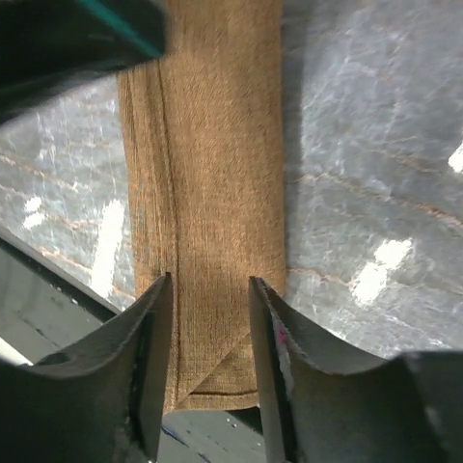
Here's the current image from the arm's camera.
Input: Please estimate the fingertips' distance from the cloth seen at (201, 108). Roughly is fine. Tell me briefly.
Output: About 78 mm from the cloth.
